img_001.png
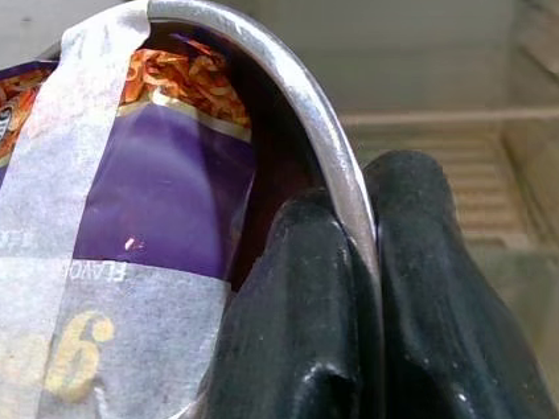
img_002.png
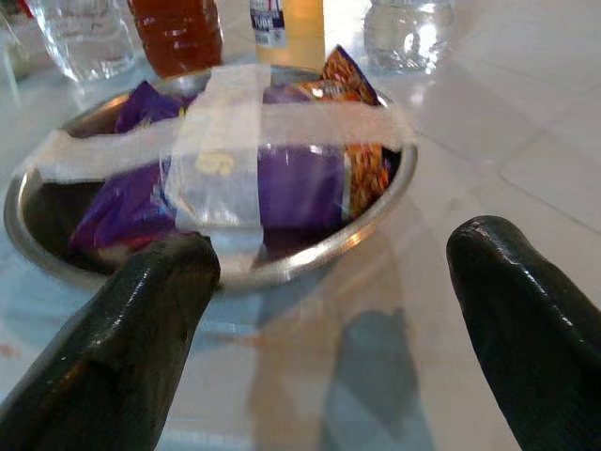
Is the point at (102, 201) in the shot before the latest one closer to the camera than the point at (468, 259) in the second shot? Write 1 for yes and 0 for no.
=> 0
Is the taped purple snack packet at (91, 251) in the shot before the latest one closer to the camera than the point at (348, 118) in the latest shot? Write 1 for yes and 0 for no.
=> 1
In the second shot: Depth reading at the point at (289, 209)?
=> 13 centimetres
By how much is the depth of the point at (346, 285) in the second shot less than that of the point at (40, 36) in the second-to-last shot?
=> 76 centimetres
